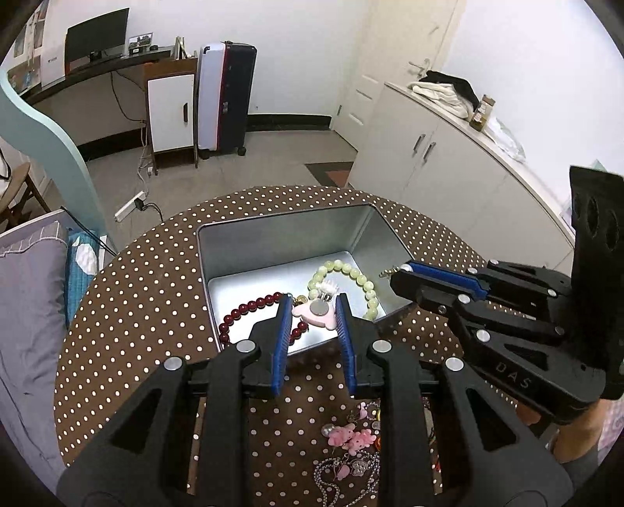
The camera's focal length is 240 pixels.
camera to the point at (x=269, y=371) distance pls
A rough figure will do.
7 cm
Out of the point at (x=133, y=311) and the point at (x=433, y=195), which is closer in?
the point at (x=133, y=311)
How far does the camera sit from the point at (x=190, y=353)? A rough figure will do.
15 cm
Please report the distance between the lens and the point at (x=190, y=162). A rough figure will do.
142 cm
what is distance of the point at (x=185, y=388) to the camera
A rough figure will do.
6 cm
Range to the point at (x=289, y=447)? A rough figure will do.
12 cm
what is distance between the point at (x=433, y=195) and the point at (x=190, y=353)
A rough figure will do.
108 cm
